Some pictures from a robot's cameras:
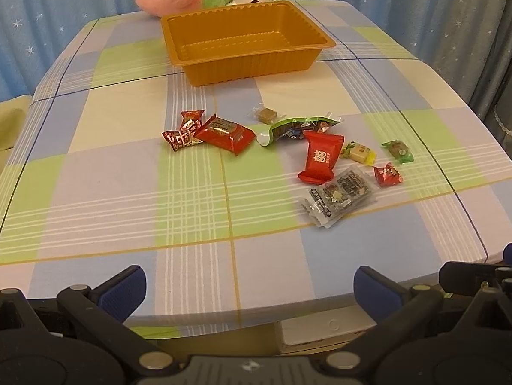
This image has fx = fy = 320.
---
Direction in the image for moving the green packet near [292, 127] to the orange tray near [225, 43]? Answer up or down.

up

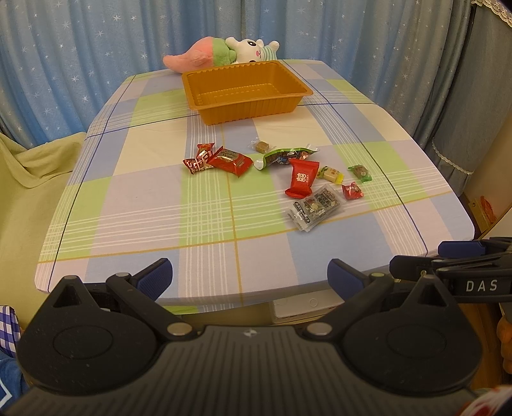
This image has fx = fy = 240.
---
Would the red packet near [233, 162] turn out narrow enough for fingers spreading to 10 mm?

no

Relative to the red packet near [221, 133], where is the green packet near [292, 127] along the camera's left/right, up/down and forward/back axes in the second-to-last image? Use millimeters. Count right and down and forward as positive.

(90, -8, 5)

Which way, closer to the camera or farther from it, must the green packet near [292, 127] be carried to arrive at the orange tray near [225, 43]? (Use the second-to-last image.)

farther

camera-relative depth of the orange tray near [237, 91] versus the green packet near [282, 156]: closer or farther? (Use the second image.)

farther

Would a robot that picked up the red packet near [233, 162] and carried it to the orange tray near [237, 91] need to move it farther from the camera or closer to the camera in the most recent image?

farther

